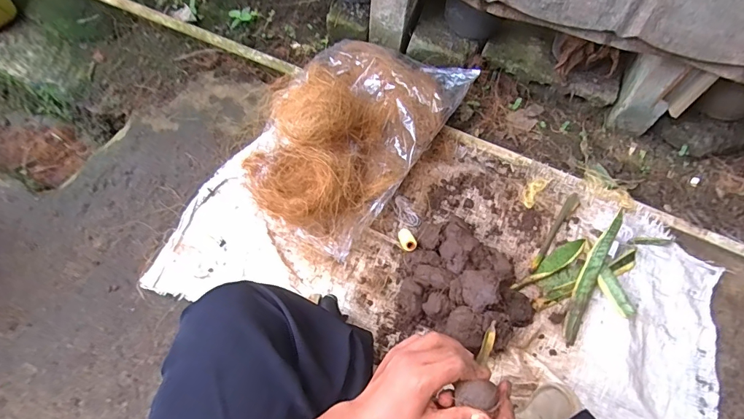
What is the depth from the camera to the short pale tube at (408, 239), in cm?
72.8
